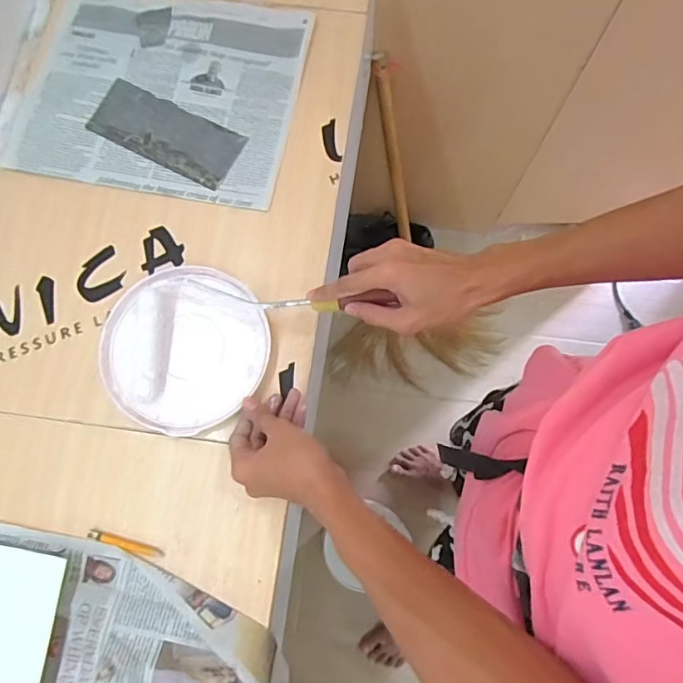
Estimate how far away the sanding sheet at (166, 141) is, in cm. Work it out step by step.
Edge pixels: (101, 101), (233, 165)
True size across the view ≈ 17.4 cm
Size in the image = √((233 − 101)² + (165 − 101)²) = 147 px
Focal length ≈ 530 px
Depth = focal length × true size ÷ size in the image = 530 × 17.4 ÷ 147 = 62.7 cm
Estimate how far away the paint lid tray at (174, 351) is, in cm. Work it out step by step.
Edge pixels: (98, 353), (270, 353)
True size across the view ≈ 17.8 cm
Size in the image = 270 − 98 = 172 px
Depth = focal length × true size ÷ size in the image = 530 × 17.8 ÷ 172 = 54.8 cm
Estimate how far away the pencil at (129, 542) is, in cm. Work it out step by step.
Edge pixels: (88, 532), (163, 556)
True size across the view ≈ 7.6 cm
Size in the image = √((163 − 88)² + (556 − 532)²) = 79 px
Depth = focal length × true size ÷ size in the image = 530 × 7.6 ÷ 79 = 51.0 cm
